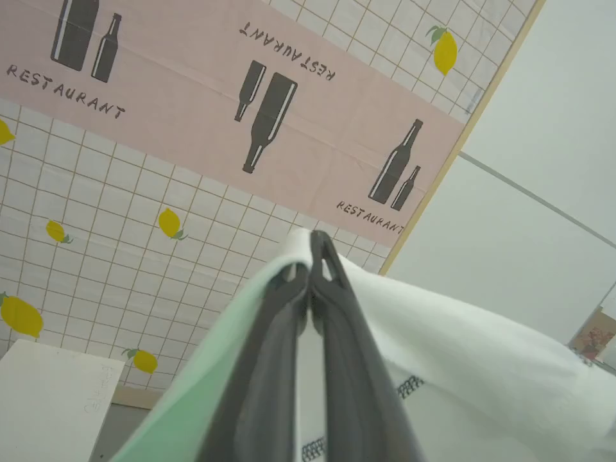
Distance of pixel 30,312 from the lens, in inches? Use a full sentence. The camera is separated from pixel 30,312 by 23.6 in.
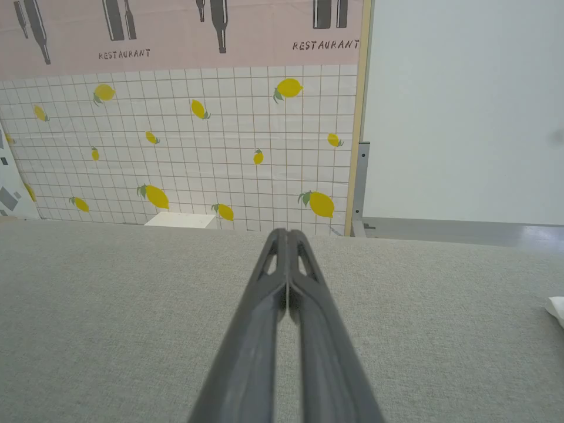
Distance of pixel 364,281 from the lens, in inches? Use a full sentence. The camera is separated from pixel 364,281 by 13.0 in.
